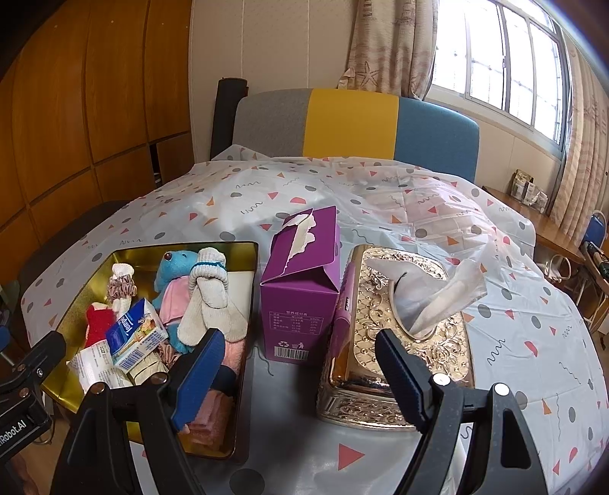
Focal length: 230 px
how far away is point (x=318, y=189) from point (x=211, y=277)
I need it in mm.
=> 459 mm
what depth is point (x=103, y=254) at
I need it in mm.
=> 404 mm
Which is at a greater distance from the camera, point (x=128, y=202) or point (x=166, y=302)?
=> point (x=128, y=202)
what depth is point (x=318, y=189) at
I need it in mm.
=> 618 mm
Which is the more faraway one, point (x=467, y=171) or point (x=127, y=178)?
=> point (x=127, y=178)
